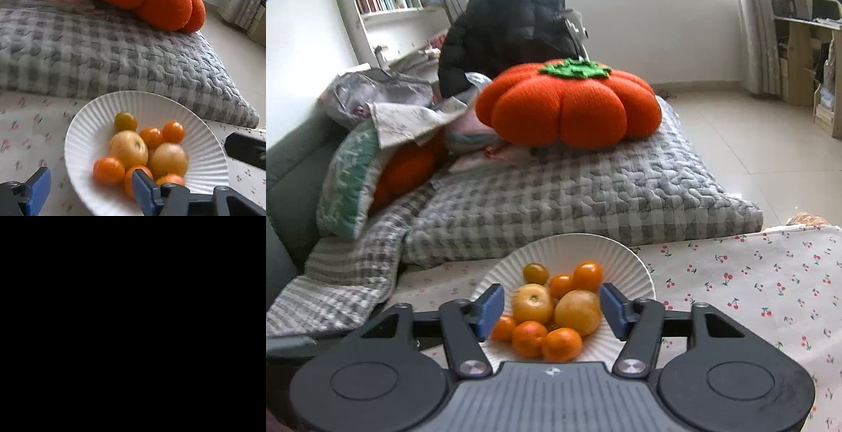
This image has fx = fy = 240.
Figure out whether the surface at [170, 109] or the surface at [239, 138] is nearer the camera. The surface at [239, 138]
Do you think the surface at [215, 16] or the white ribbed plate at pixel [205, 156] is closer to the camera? The white ribbed plate at pixel [205, 156]
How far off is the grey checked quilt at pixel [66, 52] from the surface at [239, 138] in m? 0.276 m
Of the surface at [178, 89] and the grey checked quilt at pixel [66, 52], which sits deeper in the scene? The surface at [178, 89]
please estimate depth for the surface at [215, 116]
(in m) 0.431 m
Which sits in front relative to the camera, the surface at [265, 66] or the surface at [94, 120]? The surface at [94, 120]
